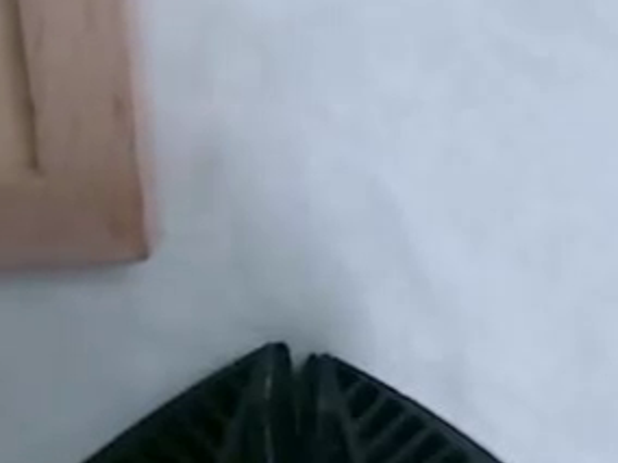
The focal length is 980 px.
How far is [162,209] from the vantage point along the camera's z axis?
0.118m

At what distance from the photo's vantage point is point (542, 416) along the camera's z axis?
0.413 ft

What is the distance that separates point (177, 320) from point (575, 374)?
0.051 meters

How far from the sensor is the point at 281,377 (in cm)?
11.9

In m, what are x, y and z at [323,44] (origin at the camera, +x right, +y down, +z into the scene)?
(0.002, -0.021, 0.112)

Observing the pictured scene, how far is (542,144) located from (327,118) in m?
0.026

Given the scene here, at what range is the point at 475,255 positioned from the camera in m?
0.120

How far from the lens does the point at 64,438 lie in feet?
0.415

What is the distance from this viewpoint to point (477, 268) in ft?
0.394

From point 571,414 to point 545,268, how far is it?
0.021 m

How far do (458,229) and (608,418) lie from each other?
3.3cm

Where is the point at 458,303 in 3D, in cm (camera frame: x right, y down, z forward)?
(1.9, 0.9, 12.1)

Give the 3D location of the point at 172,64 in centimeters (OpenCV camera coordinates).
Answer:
(-1.5, -1.9, 11.3)

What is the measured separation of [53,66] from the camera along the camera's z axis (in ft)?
0.336

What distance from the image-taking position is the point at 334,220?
118 mm

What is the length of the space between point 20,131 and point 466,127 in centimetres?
5.0

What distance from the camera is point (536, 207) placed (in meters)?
0.118

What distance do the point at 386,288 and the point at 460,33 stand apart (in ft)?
0.105
